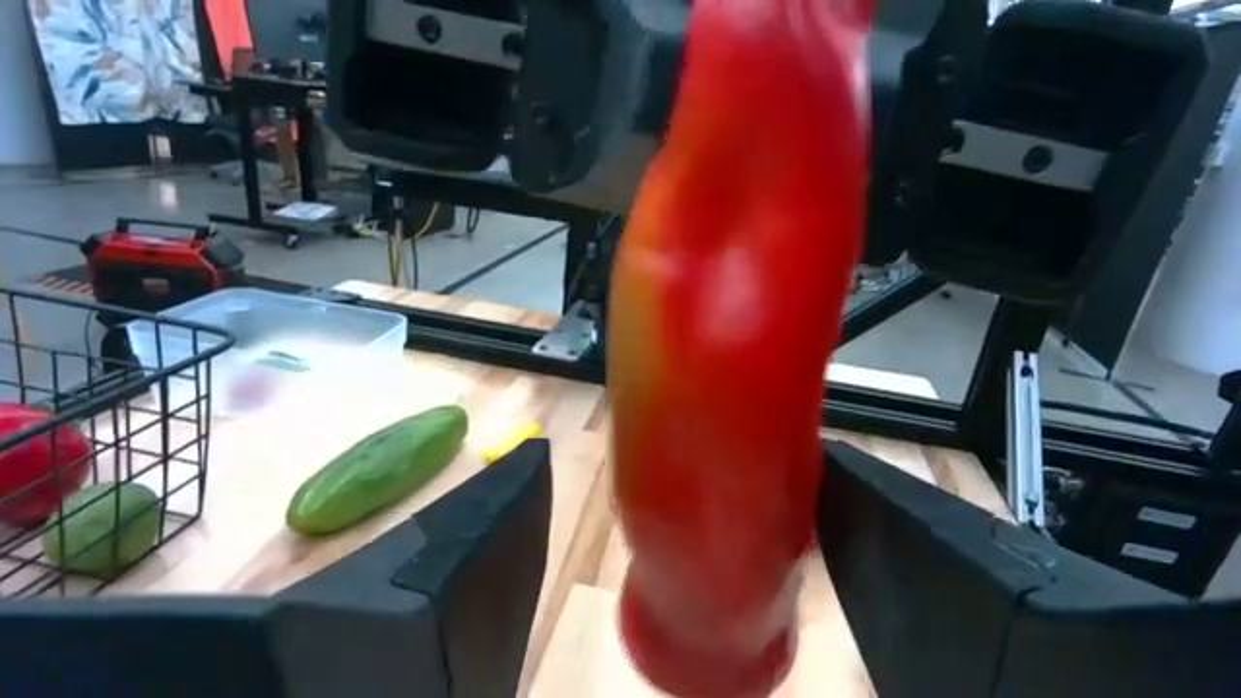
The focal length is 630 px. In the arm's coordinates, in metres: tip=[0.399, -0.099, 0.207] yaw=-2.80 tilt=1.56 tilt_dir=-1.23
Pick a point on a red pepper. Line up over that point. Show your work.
Red pepper: at (739, 253)
Spot straight below the gripper: below the picture
Gap right in the picture ≈ -0.003 m
Gap up in the picture ≈ -0.022 m (as if seen from straight overhead; perspective puts the point's pixel above the landing spot)
Picture right, in the arm's axes = (cos(yaw), sin(yaw)) = (cos(-2.80), sin(-2.80)) = (-0.942, -0.335)
Picture up, in the arm's axes = (-sin(yaw), cos(yaw)) = (0.335, -0.942)
Move = gap right × picture right + gap up × picture up = -0.003 × (-0.942, -0.335) + (-0.022) × (0.335, -0.942) = (-0.005, 0.022) m
Goal = tip + move = (0.399, -0.099) + (-0.005, 0.022) = (0.394, -0.077) m
Distance to move = √((-0.005)² + 0.022²) = 0.023 m
Lined up to begin with (within 0.02 m)? 0.023 ≥ 0.02, so no
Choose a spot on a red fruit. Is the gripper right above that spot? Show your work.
Red fruit: at (35, 487)
Spot straight below the gripper: below the picture
Gap right in the picture ≈ -0.319 m
Gap up in the picture ≈ 0.206 m
Picture right, in the arm's axes = (cos(yaw), sin(yaw)) = (cos(-2.80), sin(-2.80)) = (-0.942, -0.335)
Picture up, in the arm's axes = (-sin(yaw), cos(yaw)) = (0.335, -0.942)
Move = gap right × picture right + gap up × picture up = -0.319 × (-0.942, -0.335) + 0.206 × (0.335, -0.942) = (0.370, -0.087) m
Goal = tip + move = (0.399, -0.099) + (0.370, -0.087) = (0.769, -0.186) m
Distance to move = √(0.370² + (-0.087)²) = 0.380 m
Lined up (within 0.02 m)? 0.380 ≥ 0.02, so no
